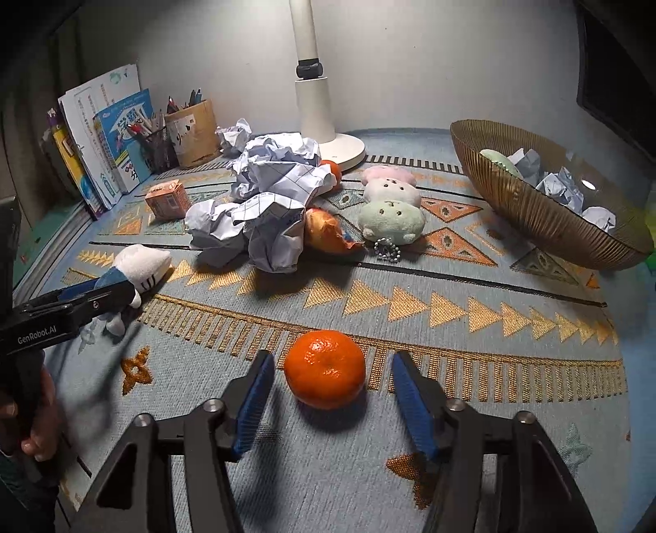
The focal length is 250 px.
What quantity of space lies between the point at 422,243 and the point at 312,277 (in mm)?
93

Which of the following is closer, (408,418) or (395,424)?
(408,418)

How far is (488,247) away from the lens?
0.18m

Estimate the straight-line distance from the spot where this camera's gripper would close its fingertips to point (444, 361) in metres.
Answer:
0.06

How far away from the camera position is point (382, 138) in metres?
0.35

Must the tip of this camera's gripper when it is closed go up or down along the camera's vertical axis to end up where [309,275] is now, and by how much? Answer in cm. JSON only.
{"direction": "up", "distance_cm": 4.8}

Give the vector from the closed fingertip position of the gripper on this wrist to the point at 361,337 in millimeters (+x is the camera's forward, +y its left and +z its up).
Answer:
(17, -17, 9)

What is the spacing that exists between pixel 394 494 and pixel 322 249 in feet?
0.50

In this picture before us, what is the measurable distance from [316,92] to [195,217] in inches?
9.51

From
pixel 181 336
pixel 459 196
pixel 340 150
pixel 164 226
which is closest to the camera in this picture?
pixel 181 336

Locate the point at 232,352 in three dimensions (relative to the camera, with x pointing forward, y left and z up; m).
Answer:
(0.146, 0.062, -0.038)

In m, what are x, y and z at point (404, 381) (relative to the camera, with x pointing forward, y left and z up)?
(0.099, -0.031, -0.038)

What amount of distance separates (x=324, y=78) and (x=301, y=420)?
0.37 m

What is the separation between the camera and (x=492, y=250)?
183 millimetres

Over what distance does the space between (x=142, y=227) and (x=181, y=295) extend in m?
0.19

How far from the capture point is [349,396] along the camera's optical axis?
104mm

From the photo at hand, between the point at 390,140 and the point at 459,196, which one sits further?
the point at 390,140

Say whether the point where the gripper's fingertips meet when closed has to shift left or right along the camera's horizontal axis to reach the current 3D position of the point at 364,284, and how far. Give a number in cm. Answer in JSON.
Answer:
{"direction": "right", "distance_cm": 2.2}

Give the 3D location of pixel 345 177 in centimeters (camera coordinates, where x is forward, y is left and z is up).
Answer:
(27.5, -1.6, 13.2)

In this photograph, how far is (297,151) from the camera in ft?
0.59

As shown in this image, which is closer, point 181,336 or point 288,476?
point 288,476

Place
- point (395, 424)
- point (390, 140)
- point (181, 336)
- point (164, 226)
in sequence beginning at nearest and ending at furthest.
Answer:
point (395, 424)
point (181, 336)
point (164, 226)
point (390, 140)

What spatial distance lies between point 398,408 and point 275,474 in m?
0.07

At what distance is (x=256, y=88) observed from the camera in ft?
1.07

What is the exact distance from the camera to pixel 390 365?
0.438ft

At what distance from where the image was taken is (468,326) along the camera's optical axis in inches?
5.62

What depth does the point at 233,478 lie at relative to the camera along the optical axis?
9.8 centimetres
